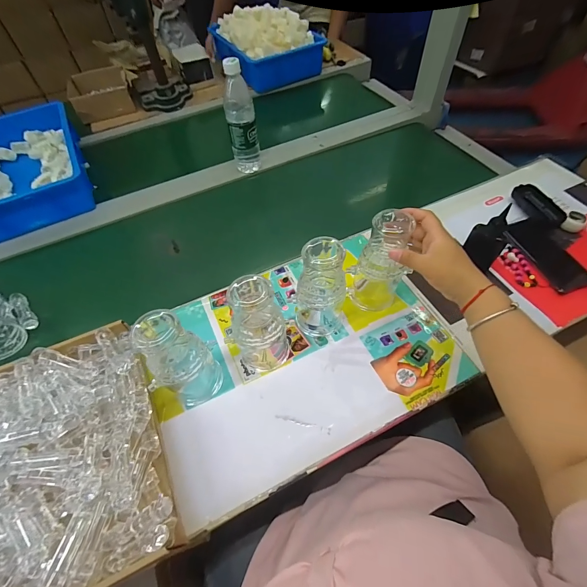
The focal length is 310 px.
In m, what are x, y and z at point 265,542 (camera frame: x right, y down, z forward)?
(-0.043, 0.380, 0.456)

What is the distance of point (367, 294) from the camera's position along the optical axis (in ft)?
1.77

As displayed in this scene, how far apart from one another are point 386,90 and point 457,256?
3.440 ft

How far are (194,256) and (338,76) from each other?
2.839 feet

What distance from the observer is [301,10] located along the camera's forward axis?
1.45 metres

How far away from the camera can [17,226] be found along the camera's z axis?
0.68 metres

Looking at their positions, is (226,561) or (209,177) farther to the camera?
(209,177)

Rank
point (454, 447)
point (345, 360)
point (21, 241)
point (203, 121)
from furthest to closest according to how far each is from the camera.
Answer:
point (203, 121) → point (21, 241) → point (454, 447) → point (345, 360)

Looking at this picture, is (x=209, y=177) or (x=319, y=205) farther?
(x=319, y=205)

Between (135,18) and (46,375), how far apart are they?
92.1cm

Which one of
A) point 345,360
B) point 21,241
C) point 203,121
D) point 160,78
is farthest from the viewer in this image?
point 203,121

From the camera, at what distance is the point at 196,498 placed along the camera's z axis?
391 mm

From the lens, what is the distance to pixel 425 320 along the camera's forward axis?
1.710ft

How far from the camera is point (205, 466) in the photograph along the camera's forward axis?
41.1cm

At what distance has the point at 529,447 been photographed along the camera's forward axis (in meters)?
0.32

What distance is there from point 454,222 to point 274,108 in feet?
2.62

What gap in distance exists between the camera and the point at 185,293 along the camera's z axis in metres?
0.79

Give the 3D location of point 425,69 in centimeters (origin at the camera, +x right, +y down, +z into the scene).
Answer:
(35.0, -59.4, 84.5)

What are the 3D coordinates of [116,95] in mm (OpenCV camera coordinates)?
(-547, -607, 959)

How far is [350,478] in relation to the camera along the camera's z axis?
484mm

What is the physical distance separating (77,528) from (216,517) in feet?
0.51

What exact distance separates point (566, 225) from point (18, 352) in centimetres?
104.1
